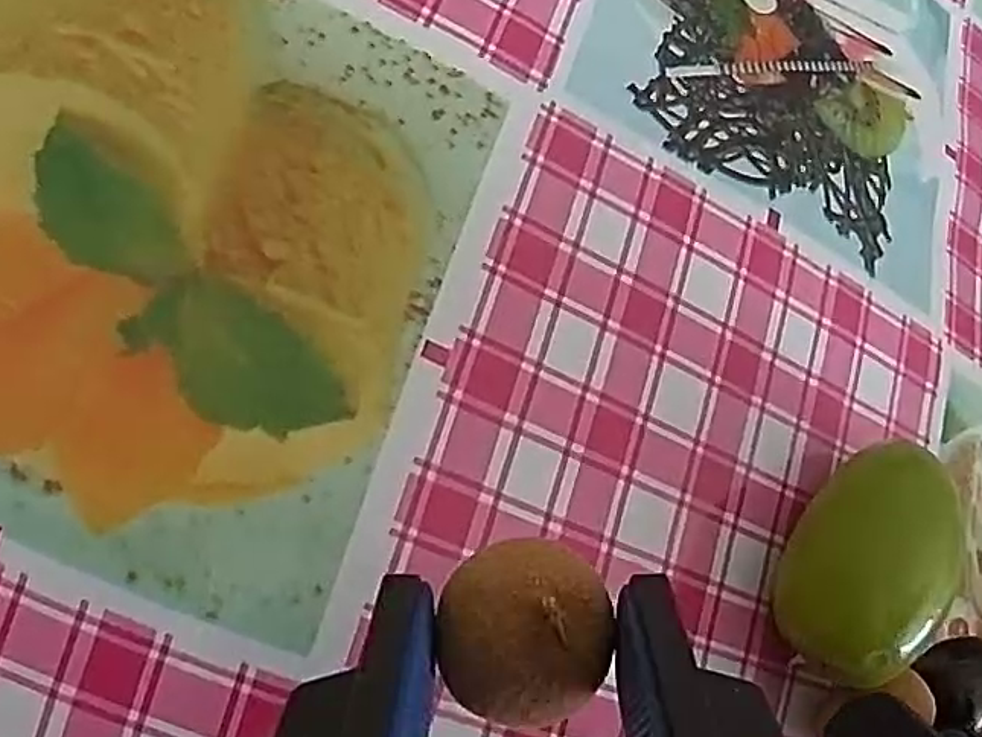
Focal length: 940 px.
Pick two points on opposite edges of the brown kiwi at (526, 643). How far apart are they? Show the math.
Actual size: about 2.6 cm
Endpoints: (526, 538), (526, 730)
Apparent size = 730 - 538 = 192 px
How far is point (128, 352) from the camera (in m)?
0.144
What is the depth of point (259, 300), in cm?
15.6
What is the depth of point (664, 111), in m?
0.205
